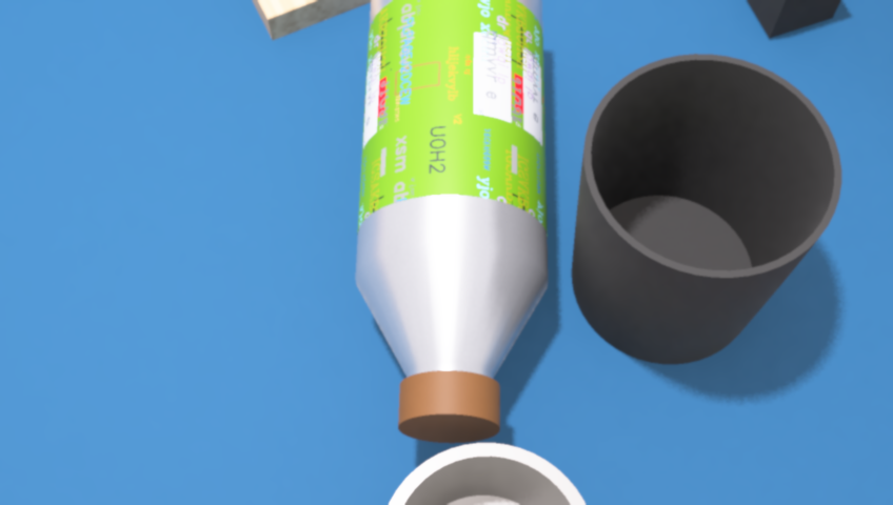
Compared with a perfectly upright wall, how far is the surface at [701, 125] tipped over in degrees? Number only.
3

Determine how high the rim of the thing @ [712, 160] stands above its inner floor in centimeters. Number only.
8

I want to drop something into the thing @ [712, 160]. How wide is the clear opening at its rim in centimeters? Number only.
7

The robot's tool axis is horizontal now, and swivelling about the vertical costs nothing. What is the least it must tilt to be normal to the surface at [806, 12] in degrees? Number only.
0

